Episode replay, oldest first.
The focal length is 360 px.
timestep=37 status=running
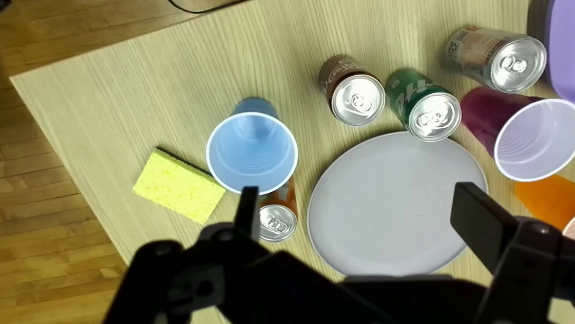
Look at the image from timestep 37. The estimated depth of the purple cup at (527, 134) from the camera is 0.421 meters.
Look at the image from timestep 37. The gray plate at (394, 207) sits 0.533 meters from the camera.
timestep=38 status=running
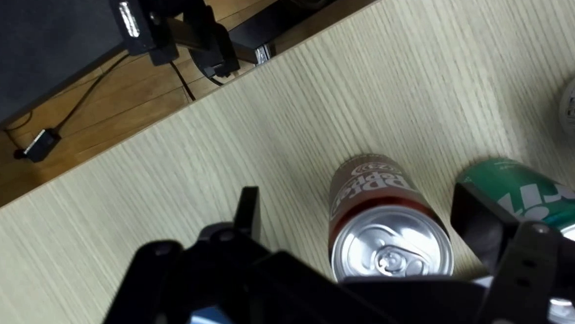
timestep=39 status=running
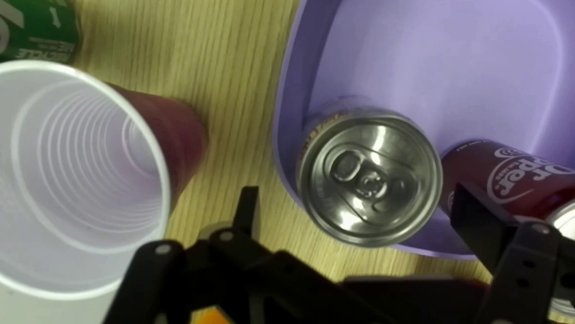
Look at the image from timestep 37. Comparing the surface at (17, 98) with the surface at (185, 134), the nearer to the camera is the surface at (185, 134).
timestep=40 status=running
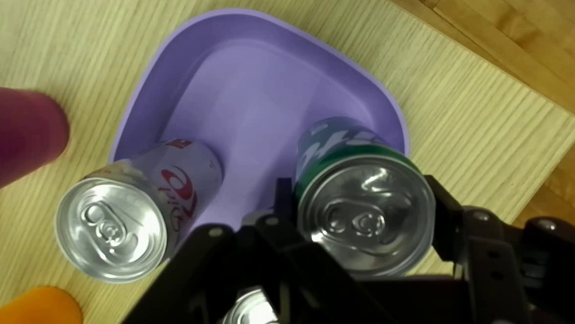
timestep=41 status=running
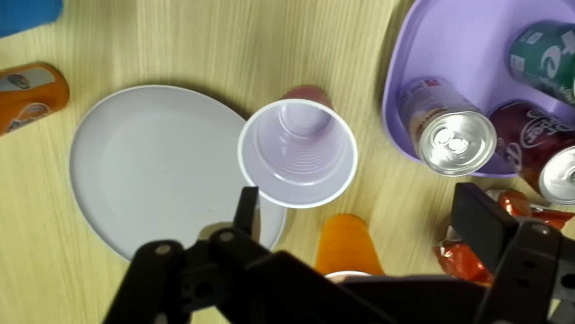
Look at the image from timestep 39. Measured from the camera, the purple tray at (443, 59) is 0.231 meters away.
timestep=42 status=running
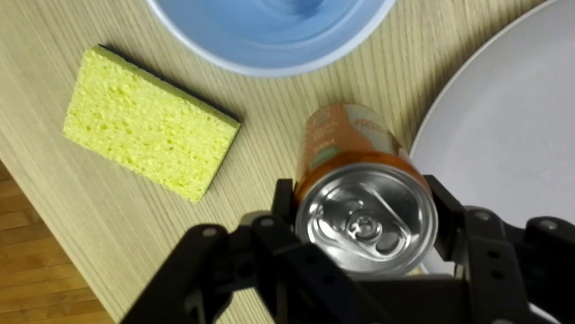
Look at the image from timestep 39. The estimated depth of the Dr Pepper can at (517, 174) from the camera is 0.169 meters.
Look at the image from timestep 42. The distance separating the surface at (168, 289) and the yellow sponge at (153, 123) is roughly 0.177 meters.
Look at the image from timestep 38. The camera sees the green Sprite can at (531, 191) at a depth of 0.185 meters.
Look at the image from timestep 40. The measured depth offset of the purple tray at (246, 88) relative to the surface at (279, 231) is 0.144 meters.
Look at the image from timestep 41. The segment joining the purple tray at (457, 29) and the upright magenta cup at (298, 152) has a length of 0.187 meters.
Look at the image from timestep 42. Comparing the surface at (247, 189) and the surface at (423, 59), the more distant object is the surface at (247, 189).
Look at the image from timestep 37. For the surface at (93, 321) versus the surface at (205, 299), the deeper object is the surface at (93, 321).
